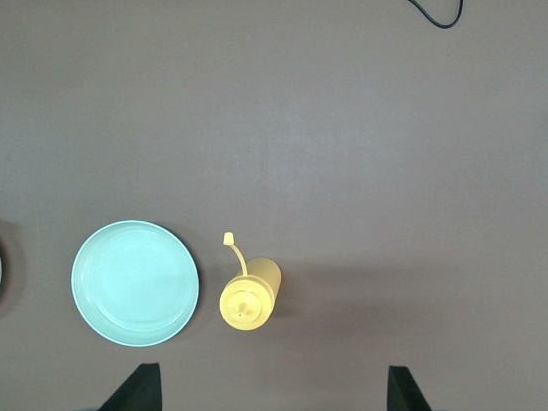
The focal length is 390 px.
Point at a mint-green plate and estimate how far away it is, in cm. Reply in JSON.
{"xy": [135, 278], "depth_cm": 60.7}
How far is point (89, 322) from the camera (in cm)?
60.0
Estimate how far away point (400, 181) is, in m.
0.60
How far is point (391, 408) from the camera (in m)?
0.14
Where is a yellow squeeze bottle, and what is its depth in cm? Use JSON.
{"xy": [248, 297], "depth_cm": 43.7}
